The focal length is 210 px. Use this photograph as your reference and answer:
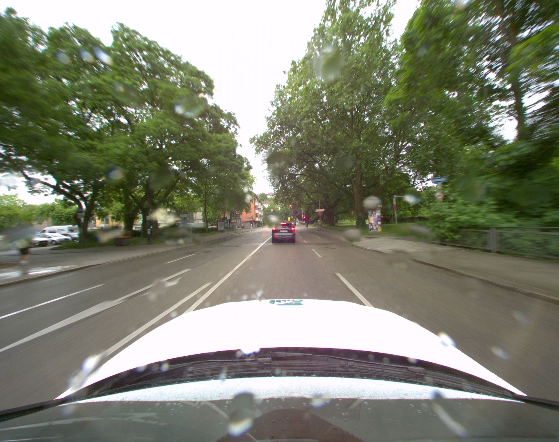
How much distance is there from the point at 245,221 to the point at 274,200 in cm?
2760

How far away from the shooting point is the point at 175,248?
1559 centimetres

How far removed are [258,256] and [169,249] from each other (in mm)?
8682

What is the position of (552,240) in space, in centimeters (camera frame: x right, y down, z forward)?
(926, 70, 720)

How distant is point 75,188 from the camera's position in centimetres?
2120

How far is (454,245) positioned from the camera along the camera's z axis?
32.0 feet

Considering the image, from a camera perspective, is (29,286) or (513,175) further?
(513,175)

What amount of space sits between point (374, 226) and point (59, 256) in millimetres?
24715

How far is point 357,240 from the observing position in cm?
1658

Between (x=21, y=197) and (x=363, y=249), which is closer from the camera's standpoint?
(x=363, y=249)

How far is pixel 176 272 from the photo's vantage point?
6938 mm

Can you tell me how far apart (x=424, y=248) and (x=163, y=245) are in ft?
62.4

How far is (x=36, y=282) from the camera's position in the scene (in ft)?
21.6

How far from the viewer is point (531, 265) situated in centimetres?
582

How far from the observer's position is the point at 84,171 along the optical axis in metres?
10.1

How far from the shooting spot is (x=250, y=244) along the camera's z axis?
50.3ft

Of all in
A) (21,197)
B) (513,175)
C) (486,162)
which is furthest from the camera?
(21,197)

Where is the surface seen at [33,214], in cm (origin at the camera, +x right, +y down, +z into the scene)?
(-7256, -161, 6085)

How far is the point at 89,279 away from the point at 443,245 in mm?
14163

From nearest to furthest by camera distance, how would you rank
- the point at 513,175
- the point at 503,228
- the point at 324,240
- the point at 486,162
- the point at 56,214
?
the point at 503,228 → the point at 486,162 → the point at 513,175 → the point at 324,240 → the point at 56,214

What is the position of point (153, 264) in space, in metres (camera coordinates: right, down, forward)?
(-5.35, 1.83, 8.59)

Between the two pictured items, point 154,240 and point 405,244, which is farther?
point 154,240

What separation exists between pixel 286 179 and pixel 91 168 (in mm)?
26958
